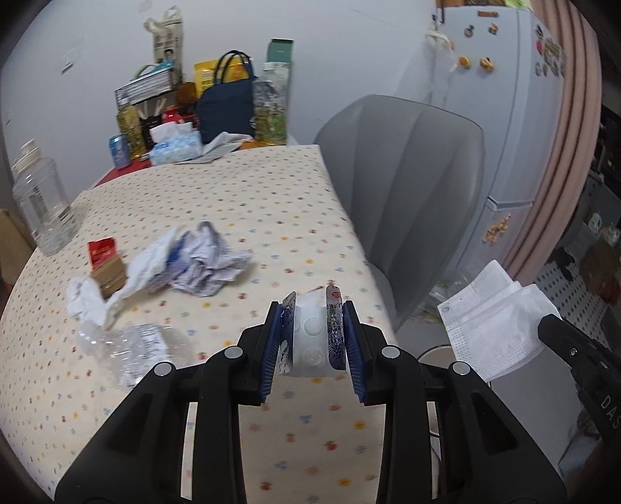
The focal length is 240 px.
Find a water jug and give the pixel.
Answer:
(41, 209)

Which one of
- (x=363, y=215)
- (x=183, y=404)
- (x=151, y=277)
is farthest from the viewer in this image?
(x=363, y=215)

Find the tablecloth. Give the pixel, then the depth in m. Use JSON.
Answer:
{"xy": [241, 202], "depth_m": 0.363}

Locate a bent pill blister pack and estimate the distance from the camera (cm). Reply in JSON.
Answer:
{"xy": [313, 337], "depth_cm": 10.4}

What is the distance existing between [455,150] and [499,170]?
0.50m

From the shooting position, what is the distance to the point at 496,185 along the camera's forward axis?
704mm

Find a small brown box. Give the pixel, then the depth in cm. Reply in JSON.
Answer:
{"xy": [109, 275], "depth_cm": 20.0}

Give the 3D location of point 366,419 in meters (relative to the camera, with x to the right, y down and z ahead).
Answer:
(0.041, 0.126, 0.139)

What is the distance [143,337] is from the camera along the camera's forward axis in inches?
6.20

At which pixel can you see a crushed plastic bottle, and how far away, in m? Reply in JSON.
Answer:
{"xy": [136, 349], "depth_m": 0.142}

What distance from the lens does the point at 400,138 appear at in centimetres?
53.8

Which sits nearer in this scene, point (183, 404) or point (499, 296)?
point (183, 404)

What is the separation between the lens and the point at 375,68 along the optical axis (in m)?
0.81

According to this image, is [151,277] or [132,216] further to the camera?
[132,216]

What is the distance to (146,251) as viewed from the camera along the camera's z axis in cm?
20.0

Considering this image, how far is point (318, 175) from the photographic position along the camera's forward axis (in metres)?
0.45

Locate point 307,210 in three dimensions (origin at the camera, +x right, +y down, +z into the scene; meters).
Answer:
(-0.004, -0.055, 0.344)

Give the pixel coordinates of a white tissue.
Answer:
(87, 302)

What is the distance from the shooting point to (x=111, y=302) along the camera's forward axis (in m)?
0.18

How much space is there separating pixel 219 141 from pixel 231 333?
56.4cm

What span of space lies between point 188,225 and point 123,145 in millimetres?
541

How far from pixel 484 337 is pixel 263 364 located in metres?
0.17

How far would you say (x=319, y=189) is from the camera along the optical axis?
15.59 inches
